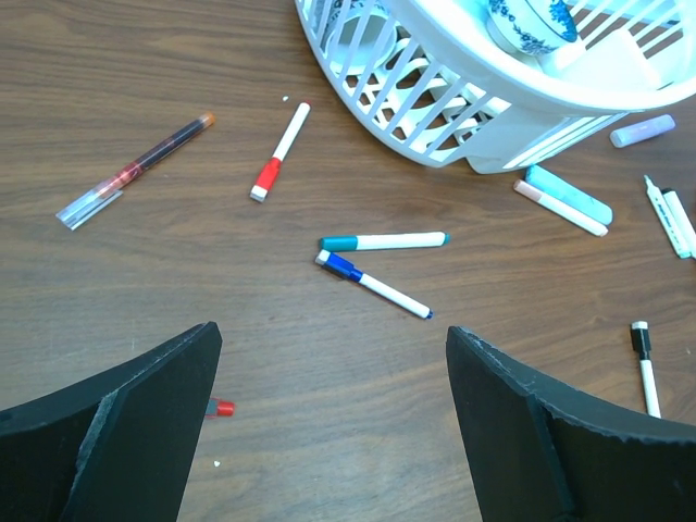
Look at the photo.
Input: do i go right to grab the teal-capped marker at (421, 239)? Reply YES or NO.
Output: YES.
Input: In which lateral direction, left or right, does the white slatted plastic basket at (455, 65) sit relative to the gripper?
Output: right
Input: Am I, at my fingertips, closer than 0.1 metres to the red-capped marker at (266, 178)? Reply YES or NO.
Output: NO.
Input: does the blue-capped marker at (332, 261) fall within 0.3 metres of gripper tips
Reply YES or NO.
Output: YES.
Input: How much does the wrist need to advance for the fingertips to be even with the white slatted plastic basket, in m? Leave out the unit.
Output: 0.206
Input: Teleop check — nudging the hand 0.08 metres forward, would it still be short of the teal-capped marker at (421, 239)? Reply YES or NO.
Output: YES.
